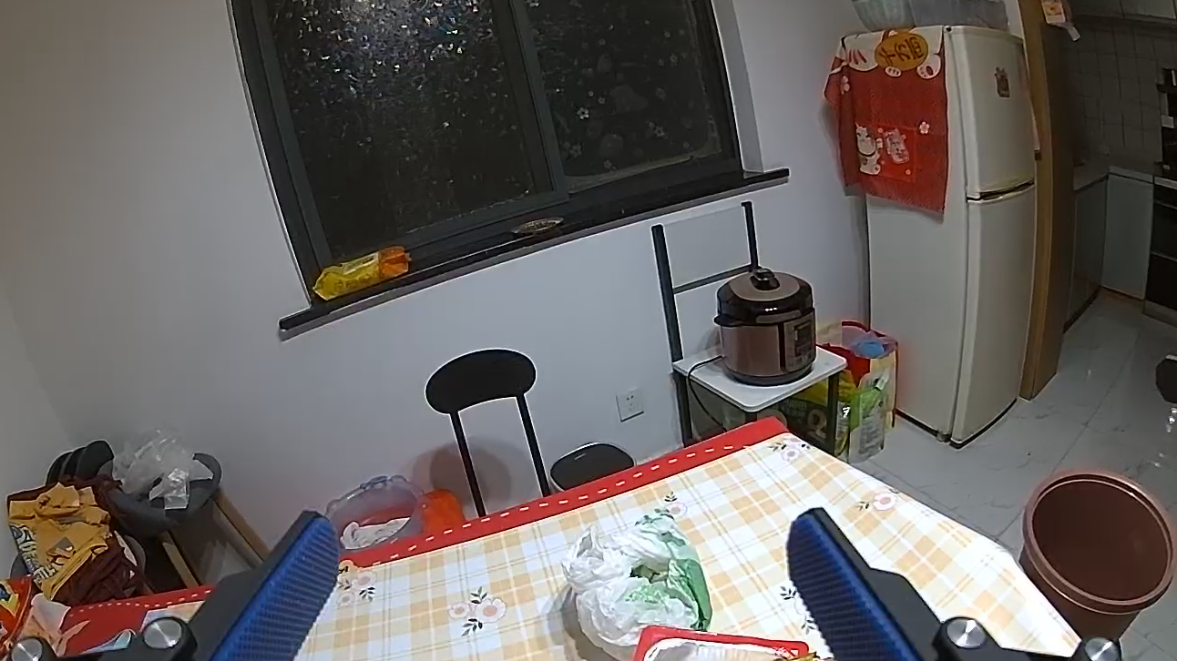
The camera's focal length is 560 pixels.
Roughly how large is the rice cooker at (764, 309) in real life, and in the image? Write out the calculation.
Actual size ≈ 32.0 cm
Endpoints: (762, 267), (768, 385)
Size in pixels = √((768 - 762)² + (385 - 267)²) = 118 px
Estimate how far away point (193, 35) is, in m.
0.961
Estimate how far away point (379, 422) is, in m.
1.454
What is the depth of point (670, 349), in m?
1.742
